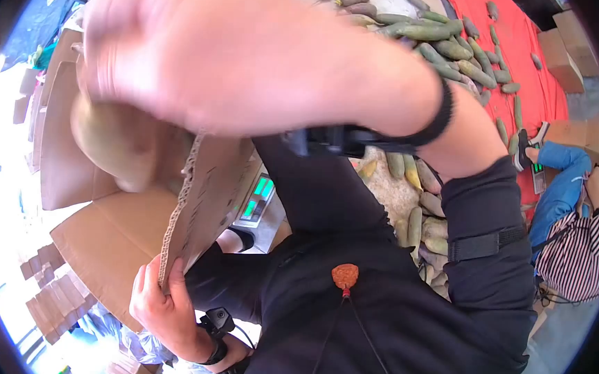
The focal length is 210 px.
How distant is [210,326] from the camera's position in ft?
0.825

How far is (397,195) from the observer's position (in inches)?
28.97

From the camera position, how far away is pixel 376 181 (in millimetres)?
722

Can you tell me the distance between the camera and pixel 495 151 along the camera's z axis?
11.5 cm

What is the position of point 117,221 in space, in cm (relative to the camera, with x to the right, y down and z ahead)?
(-38.2, 7.4, 32.2)

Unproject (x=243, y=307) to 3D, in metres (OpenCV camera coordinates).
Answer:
(-0.122, 0.264, 0.402)

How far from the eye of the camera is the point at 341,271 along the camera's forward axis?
25.9cm

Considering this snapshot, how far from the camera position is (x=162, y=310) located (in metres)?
0.154

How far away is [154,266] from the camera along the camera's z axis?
0.562ft

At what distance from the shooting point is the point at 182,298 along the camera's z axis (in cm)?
18.2

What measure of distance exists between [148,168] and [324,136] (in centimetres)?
20.1

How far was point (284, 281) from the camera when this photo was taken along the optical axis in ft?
1.058

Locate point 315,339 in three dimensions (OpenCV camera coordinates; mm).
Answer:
(16, 156, 177)
